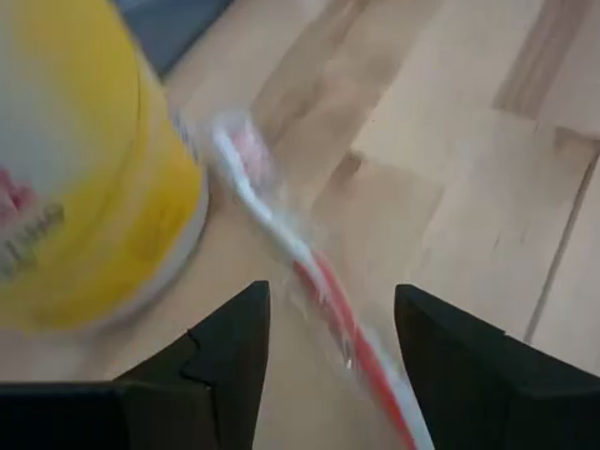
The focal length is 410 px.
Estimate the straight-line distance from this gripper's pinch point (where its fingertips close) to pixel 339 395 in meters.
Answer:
0.037

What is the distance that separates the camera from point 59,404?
35 millimetres

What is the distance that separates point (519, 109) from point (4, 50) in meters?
0.172

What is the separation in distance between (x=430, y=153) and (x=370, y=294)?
0.064m

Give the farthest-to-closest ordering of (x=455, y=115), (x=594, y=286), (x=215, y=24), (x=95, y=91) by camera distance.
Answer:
1. (x=215, y=24)
2. (x=455, y=115)
3. (x=594, y=286)
4. (x=95, y=91)

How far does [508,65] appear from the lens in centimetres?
17.8

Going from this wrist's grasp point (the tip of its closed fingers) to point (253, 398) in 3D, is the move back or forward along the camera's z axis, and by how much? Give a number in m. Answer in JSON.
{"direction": "back", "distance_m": 0.023}

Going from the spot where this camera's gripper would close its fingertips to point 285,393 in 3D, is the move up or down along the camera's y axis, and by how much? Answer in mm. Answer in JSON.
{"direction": "down", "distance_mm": 33}

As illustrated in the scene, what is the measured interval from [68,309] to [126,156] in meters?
0.053

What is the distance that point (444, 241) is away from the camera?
0.144 metres

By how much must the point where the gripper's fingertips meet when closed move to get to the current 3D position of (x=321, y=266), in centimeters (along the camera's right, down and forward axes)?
(-0.1, -0.5, 3.7)

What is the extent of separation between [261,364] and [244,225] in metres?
0.076

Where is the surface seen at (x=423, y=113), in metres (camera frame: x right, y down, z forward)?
(0.052, -0.048, 0.173)

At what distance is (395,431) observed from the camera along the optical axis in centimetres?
11.8

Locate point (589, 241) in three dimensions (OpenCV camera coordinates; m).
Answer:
(0.097, 0.006, 0.135)

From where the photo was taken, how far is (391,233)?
0.149 meters

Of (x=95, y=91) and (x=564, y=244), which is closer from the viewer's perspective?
(x=95, y=91)

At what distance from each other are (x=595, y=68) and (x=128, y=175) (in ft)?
0.619

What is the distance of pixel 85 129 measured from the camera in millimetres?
95

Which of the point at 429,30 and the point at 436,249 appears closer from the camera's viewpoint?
the point at 436,249

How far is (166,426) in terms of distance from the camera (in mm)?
43

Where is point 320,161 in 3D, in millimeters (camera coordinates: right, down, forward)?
(9, -26, 170)

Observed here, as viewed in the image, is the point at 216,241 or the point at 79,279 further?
the point at 216,241

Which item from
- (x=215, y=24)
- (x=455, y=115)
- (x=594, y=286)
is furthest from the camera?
(x=215, y=24)

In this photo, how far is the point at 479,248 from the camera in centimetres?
14.1

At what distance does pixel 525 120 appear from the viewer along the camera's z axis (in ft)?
0.534

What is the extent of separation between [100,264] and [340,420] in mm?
86
